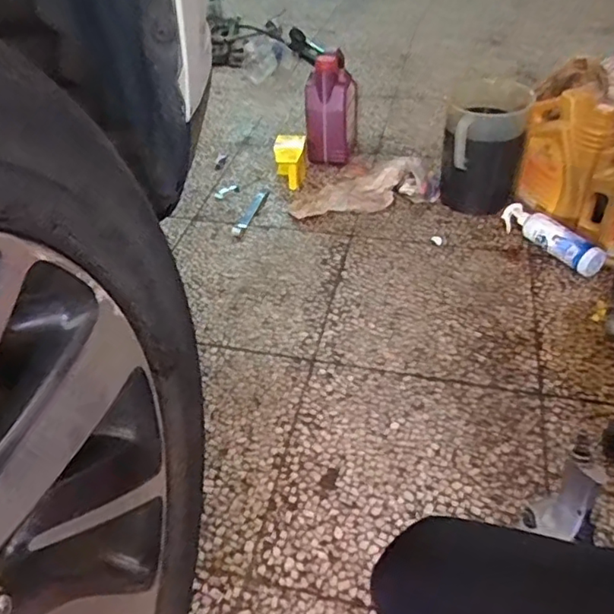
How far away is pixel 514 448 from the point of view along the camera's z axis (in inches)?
36.13

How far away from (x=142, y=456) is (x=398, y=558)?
0.258 metres

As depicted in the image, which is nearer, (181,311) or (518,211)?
(181,311)

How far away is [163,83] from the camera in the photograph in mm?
476

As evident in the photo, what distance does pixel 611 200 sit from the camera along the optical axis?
113.7 centimetres

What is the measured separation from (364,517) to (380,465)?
0.087 meters

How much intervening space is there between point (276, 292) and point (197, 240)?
0.264 meters

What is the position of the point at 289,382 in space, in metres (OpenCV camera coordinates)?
(-0.031, 0.129, 1.027)

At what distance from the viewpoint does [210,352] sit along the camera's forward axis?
1.088 m

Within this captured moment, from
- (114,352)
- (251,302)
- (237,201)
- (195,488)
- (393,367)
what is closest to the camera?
(114,352)

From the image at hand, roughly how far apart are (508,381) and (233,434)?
1.531ft

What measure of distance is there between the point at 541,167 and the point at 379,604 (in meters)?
1.024

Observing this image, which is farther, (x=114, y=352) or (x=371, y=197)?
(x=371, y=197)

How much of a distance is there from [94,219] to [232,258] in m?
0.927

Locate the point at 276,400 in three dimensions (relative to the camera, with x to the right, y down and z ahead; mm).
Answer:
(-52, 156, 999)

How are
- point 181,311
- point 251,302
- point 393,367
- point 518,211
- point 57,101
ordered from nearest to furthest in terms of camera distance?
point 57,101
point 181,311
point 393,367
point 251,302
point 518,211

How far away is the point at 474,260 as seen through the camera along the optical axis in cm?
124.4

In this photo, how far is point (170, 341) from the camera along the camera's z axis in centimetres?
48.6

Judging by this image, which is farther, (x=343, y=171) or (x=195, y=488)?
(x=343, y=171)

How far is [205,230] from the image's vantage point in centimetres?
135.9

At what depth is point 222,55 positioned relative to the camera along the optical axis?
198.2cm

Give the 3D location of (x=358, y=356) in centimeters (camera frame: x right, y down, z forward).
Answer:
(9.2, 8.7, 107.0)

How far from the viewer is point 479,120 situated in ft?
3.960
